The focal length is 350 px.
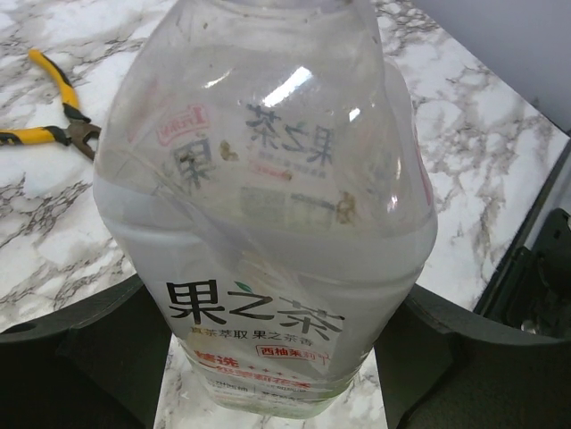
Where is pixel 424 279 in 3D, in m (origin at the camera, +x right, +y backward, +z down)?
(0.152, -0.389, 0.067)

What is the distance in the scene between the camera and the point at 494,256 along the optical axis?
1.401 ft

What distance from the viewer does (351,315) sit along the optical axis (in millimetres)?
84

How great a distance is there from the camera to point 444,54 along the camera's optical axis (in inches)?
21.34

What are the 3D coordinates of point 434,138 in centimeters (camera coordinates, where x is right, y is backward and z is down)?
(19.7, -47.1, -10.9)

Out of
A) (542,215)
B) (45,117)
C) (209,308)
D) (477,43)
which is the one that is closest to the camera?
(209,308)

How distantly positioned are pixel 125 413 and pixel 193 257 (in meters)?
0.052

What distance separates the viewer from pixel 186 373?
299mm

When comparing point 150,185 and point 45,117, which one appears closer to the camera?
point 150,185

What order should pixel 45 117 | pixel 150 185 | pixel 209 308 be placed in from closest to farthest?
pixel 150 185, pixel 209 308, pixel 45 117

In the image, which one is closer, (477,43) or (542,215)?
(542,215)

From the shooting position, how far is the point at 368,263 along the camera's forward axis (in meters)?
0.068

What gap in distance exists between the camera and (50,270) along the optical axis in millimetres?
300

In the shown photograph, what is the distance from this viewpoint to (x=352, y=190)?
2.61 inches

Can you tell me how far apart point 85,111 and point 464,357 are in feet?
1.331

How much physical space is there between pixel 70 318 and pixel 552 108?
0.728 metres

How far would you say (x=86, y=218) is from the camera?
1.058 ft

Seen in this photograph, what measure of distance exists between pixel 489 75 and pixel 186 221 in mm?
633

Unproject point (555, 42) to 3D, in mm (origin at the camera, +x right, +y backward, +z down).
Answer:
(398, -517, -263)

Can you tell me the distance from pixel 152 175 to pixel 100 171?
0.042ft

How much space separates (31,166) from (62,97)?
0.250 feet

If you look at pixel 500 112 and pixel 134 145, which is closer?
pixel 134 145

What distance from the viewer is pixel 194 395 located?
295mm
